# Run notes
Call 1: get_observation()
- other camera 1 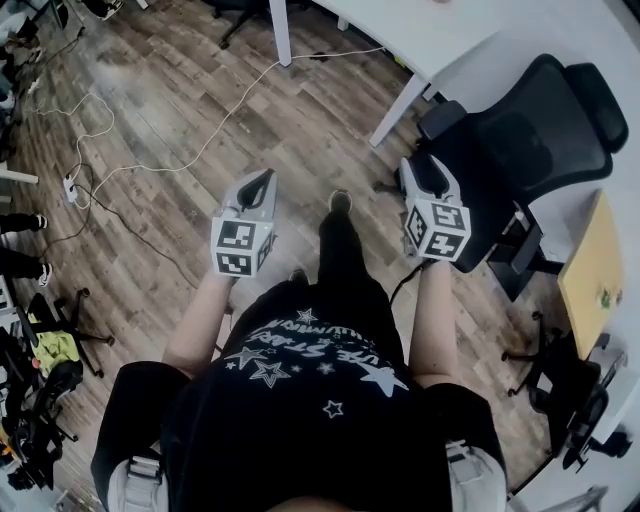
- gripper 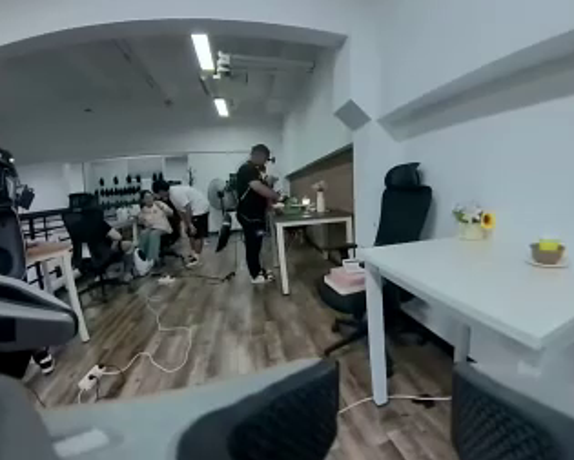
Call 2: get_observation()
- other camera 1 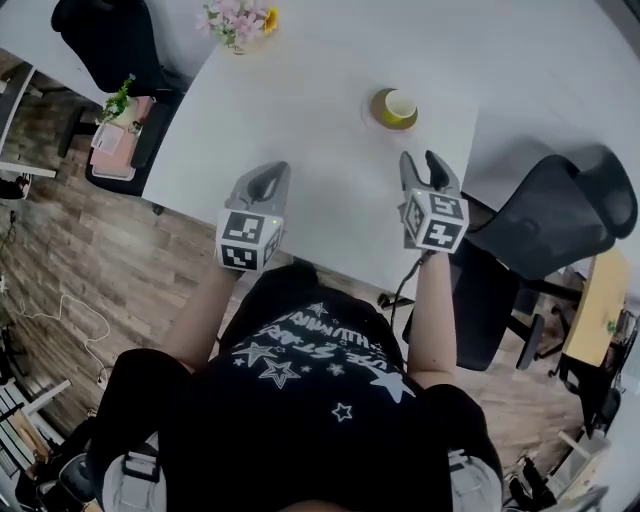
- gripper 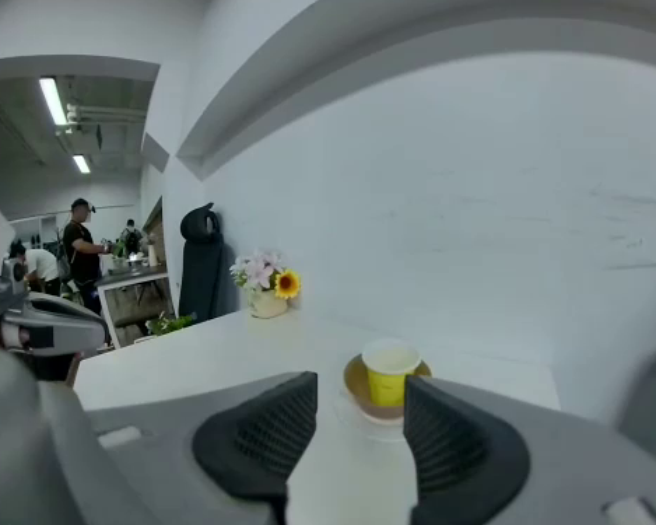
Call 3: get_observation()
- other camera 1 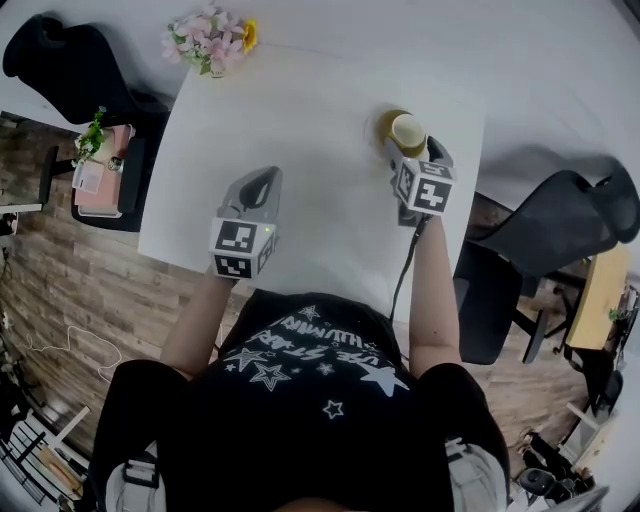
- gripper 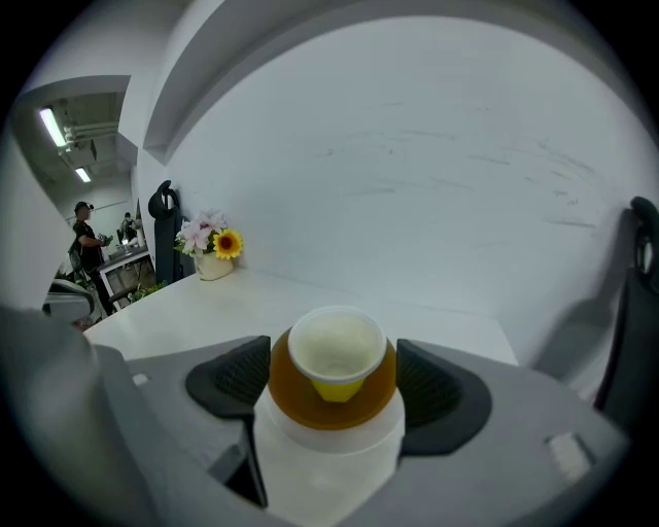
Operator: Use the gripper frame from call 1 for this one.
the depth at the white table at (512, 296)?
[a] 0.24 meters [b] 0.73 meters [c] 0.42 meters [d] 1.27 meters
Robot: c
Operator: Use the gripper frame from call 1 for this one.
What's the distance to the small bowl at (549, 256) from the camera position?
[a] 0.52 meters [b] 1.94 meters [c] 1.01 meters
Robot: a
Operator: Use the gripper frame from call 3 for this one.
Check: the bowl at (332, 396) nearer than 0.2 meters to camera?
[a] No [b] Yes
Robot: b
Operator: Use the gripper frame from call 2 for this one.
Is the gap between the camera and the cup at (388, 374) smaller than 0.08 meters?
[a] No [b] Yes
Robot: a
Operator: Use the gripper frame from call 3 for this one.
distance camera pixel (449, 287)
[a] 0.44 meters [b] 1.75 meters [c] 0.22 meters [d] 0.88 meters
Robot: c
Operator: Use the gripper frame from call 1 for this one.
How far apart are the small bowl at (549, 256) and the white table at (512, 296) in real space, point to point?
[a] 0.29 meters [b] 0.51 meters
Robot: a
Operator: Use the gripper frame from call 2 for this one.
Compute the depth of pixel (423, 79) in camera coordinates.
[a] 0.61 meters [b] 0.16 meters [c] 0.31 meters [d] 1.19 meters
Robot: c
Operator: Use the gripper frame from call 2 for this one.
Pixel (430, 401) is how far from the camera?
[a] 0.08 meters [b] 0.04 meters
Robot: a
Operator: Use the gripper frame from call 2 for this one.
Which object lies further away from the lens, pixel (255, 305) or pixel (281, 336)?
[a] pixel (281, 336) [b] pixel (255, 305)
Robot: b
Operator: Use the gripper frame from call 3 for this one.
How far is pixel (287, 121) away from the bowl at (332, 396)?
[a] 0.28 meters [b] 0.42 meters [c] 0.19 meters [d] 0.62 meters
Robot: b
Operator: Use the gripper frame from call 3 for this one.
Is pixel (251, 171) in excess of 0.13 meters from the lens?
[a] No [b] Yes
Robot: b
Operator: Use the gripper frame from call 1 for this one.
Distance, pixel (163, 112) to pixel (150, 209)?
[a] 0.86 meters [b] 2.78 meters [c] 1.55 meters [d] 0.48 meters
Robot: b
